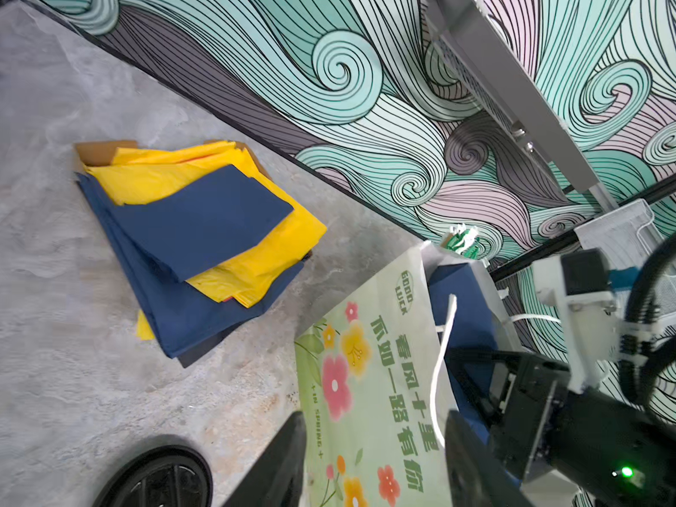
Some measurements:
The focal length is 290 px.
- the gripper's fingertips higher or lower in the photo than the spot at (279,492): higher
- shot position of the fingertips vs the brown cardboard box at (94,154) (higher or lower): lower
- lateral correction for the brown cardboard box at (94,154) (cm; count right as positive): -31.0
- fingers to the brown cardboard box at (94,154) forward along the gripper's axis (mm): 279
